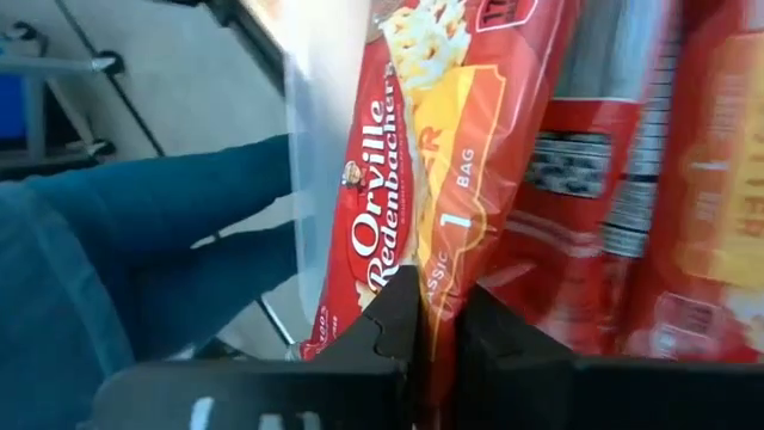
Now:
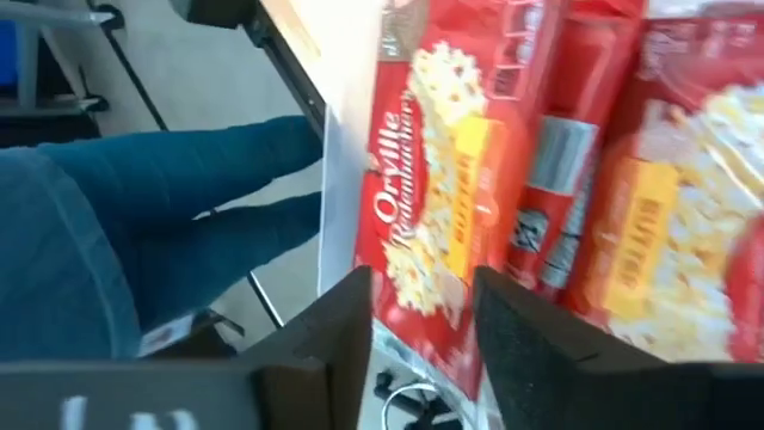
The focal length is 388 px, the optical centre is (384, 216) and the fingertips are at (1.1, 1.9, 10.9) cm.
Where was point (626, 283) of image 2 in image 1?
[752, 233]
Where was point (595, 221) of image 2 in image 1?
[681, 149]
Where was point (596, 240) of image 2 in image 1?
[688, 176]
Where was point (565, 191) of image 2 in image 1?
[630, 98]
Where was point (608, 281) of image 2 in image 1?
[719, 235]
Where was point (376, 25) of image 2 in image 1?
out of view
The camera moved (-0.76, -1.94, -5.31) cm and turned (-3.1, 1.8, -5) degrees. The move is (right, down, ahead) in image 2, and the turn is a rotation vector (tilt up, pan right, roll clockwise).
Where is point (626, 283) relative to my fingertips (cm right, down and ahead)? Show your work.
Same point in image 1: (752, 233)
Lens distortion: small
Without the rotation = (752, 233) rotated by (3.1, -1.8, 5) degrees = (727, 242)
Shift in x = 727 − 626 = 101 px
Pixels from centre = 727 − 384 = 343 px
Depth = (focal length × move right − pixels from centre × move ahead) / shift = (388 × (-0.76) − 343 × (-5.31)) / 101 = (-294.88 − (-1821.33)) / 101 = 1526.45 / 101 = 15.1 cm
Right of the camera = (x − centre x) × depth / focal length = (626 − 384) × 15.1 / 388 = 9.4 cm
Down from the camera = (y − centre y) × depth / focal length = (283 − 216) × 15.1 / 388 = 2.6 cm
From the fingertips = (right, down, depth) − fingertips = (9.4, 2.6, 15.1) − (1.1, 1.9, 10.9) = (8.3, 0.7, 4.2) cm
Between the fingers? no
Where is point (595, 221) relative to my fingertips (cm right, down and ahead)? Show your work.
Same point in image 1: (681, 149)
Lens distortion: small
Without the rotation = (681, 149) rotated by (3.1, -1.8, 5) degrees = (670, 154)
Shift in x = 670 − 595 = 75 px
Pixels from centre = 670 − 384 = 286 px
Depth = (focal length × move right − pixels from centre × move ahead) / shift = (388 × (-0.76) − 286 × (-5.31)) / 75 = (-294.88 − (-1518.66)) / 75 = 1223.78 / 75 = 16.3 cm
Right of the camera = (x − centre x) × depth / focal length = (595 − 384) × 16.3 / 388 = 8.9 cm
Down from the camera = (y − centre y) × depth / focal length = (221 − 216) × 16.3 / 388 = 0.2 cm
From the fingertips = (right, down, depth) − fingertips = (8.9, 0.2, 16.3) − (1.1, 1.9, 10.9) = (7.8, -1.7, 5.4) cm
Between the fingers? no
